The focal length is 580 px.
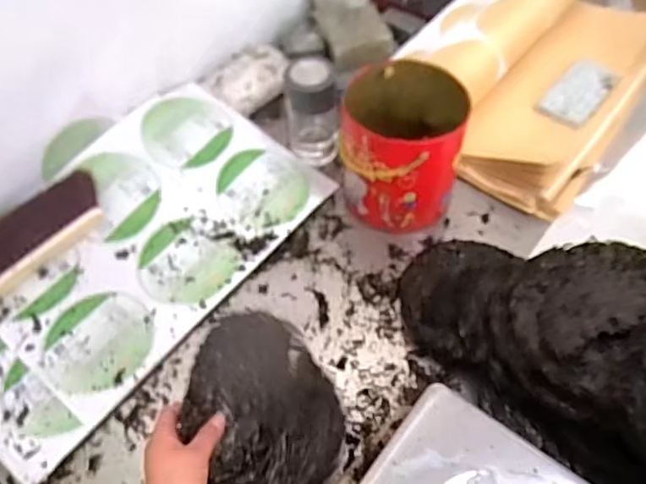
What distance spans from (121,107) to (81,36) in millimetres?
142

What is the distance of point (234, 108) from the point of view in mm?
941

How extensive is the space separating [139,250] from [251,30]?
45.3 cm

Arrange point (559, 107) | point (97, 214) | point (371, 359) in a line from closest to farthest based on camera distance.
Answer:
1. point (371, 359)
2. point (97, 214)
3. point (559, 107)

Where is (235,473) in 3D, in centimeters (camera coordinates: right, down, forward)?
(-8.7, 23.0, 57.9)

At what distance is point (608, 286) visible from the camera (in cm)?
65.4

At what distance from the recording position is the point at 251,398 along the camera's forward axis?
611mm

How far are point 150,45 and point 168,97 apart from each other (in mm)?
87

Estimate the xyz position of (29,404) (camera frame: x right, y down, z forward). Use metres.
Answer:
(-0.354, 0.195, 0.700)

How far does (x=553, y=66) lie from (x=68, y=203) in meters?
0.808

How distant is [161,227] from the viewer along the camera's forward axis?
2.761 feet

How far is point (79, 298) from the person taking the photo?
0.781 m

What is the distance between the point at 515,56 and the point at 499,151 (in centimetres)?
20.7

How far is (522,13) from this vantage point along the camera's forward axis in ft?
3.212

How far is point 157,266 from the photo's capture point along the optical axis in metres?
0.809

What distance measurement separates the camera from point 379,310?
781mm

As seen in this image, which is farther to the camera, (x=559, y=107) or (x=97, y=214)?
(x=559, y=107)

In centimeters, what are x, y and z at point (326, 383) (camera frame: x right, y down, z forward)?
(0.4, 16.6, 68.0)

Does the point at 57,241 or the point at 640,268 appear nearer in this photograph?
the point at 640,268

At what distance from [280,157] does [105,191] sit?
25.9 cm

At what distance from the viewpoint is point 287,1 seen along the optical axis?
1.061 meters

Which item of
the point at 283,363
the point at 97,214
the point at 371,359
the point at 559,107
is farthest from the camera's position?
the point at 559,107

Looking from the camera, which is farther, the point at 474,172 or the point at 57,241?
the point at 474,172
